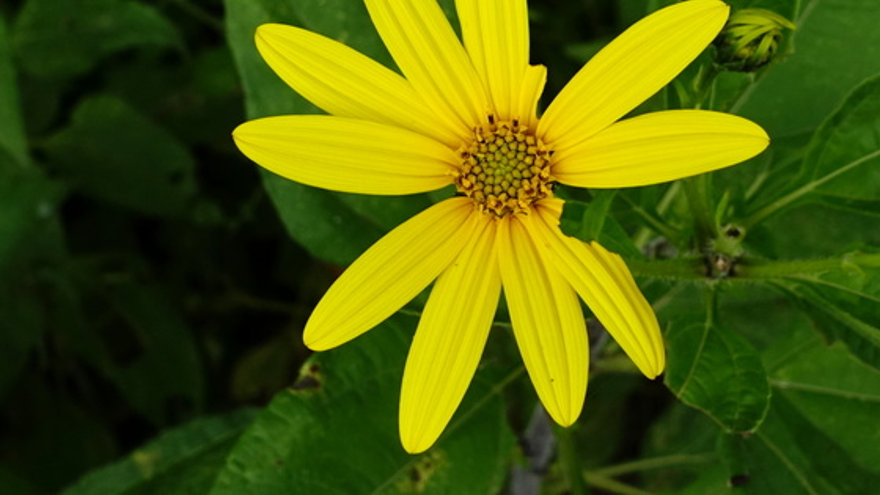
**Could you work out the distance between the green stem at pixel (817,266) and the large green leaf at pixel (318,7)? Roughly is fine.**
Roughly 11cm.

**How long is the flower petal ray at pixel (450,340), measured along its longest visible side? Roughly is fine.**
Roughly 4cm.

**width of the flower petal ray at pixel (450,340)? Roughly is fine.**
Roughly 1cm.

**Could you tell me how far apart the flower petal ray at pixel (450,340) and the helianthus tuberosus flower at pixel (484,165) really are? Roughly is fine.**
Roughly 3cm.

